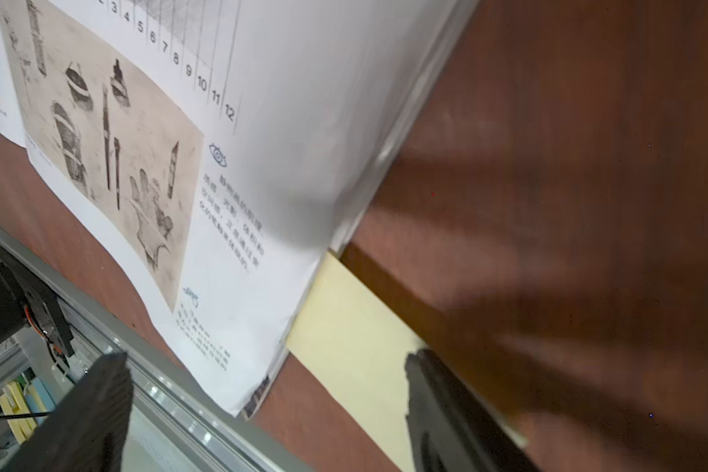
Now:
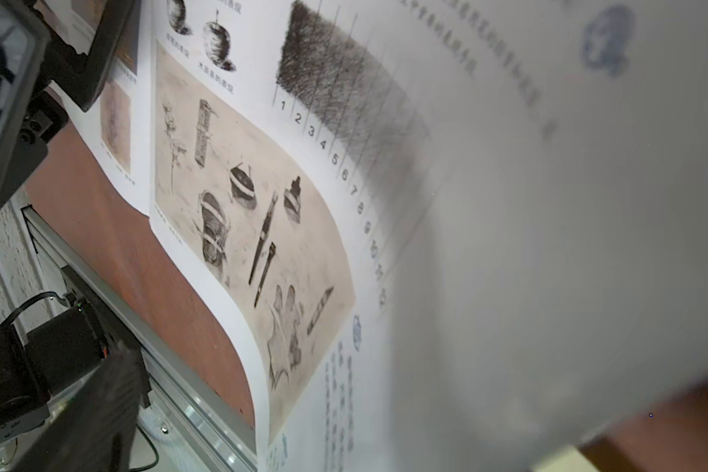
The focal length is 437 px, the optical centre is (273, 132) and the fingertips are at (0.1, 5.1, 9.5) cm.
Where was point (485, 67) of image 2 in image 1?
out of view
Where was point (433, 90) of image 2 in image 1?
out of view
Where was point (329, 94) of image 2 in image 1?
out of view
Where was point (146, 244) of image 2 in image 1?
[32, 182]
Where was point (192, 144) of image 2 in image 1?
[33, 53]
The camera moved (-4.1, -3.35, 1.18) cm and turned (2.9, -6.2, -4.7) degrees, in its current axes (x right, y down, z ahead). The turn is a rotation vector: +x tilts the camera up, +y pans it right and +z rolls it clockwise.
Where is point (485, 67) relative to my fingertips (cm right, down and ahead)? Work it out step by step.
In image 1: out of view, so can't triangulate
Depth ≈ 8.7 cm
Right of the camera = (x - centre x) × depth / focal length = (485 - 273) × 8.7 / 437 = 4.2 cm
Down from the camera = (y - centre y) × depth / focal length = (67 - 132) × 8.7 / 437 = -1.3 cm
From the fingertips = (right, down, depth) - fingertips = (4.2, -1.3, 8.7) - (0.1, 5.1, 9.5) = (4.1, -6.4, -0.8) cm
Between the fingers? no
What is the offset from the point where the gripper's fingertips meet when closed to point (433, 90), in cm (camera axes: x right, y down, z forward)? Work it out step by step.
In image 1: out of view, so can't triangulate
Depth ≈ 9.7 cm
Right of the camera = (x - centre x) × depth / focal length = (433 - 273) × 9.7 / 437 = 3.6 cm
Down from the camera = (y - centre y) × depth / focal length = (90 - 132) × 9.7 / 437 = -0.9 cm
From the fingertips = (right, down, depth) - fingertips = (3.6, -0.9, 9.7) - (0.1, 5.1, 9.5) = (3.5, -6.0, 0.2) cm
Between the fingers? no
